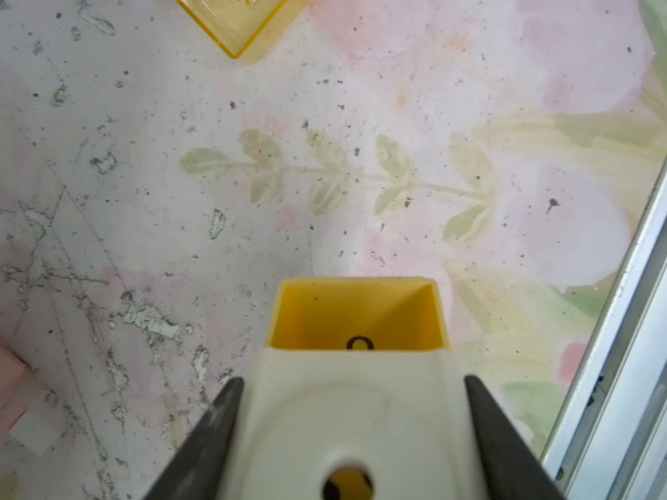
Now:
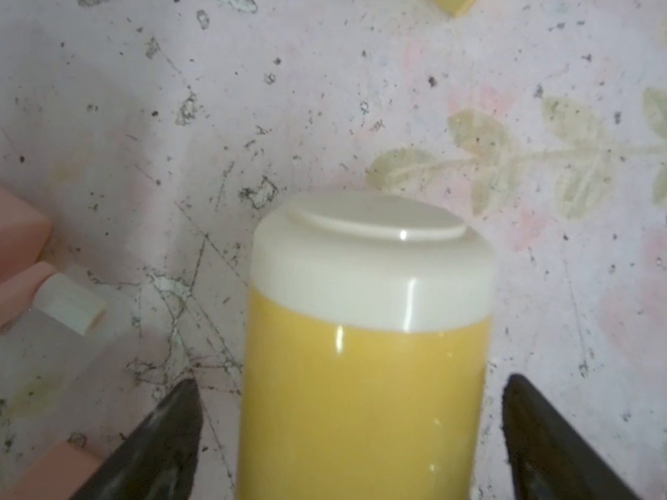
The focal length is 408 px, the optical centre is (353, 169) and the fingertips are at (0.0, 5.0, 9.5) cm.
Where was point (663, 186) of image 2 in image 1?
[382, 203]
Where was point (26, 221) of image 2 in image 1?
out of view
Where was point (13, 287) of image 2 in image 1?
out of view
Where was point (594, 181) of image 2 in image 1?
[336, 193]
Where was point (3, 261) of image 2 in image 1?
out of view
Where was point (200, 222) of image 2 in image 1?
[61, 176]
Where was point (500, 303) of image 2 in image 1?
[263, 265]
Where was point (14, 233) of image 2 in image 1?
out of view
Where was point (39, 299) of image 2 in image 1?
out of view
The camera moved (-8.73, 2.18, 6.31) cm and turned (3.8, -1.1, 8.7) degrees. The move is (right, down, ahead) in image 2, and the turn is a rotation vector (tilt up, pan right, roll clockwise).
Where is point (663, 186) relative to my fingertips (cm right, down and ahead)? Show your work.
Same point in image 1: (382, 203)
Lens distortion: small
With the camera's turn undone = (382, 203) rotated by (-3.8, 1.1, -8.7) degrees = (397, 225)
Parallax in x = 397 − 663 = -266 px
Pixels from centre = 397 − 353 = 44 px
Depth = (focal length × move right − pixels from centre × move ahead) ÷ parallax = (408 × (-8.73) − 44 × 6.31) ÷ (-266) = (-3561.84 − 277.64) ÷ (-266) = -3839.48 ÷ (-266) = 14.4 cm
Right of the camera = (x − centre x) × depth ÷ focal length = (663 − 353) × 14.4 ÷ 408 = 10.9 cm
Down from the camera = (y − centre y) × depth ÷ focal length = (186 − 169) × 14.4 ÷ 408 = 0.6 cm
Offset = (right, down, depth) − fingertips = (10.9, 0.6, 14.4) − (0.0, 5.0, 9.5) = (10.9, -4.4, 4.9) cm
Would closing now pinch that exact spot? no
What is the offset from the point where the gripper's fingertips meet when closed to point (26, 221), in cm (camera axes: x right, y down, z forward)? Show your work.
Same point in image 1: out of view, so can't triangulate
Estimated depth ≈ 13.4 cm
Right of the camera = (x − centre x) × depth ÷ focal length = (26 − 353) × 13.4 ÷ 408 = -10.7 cm
Down from the camera = (y − centre y) × depth ÷ focal length = (221 − 169) × 13.4 ÷ 408 = 1.7 cm
Offset = (right, down, depth) − fingertips = (-10.7, 1.7, 13.4) − (0.0, 5.0, 9.5) = (-10.7, -3.3, 3.9) cm
Would closing now pinch that exact spot? no
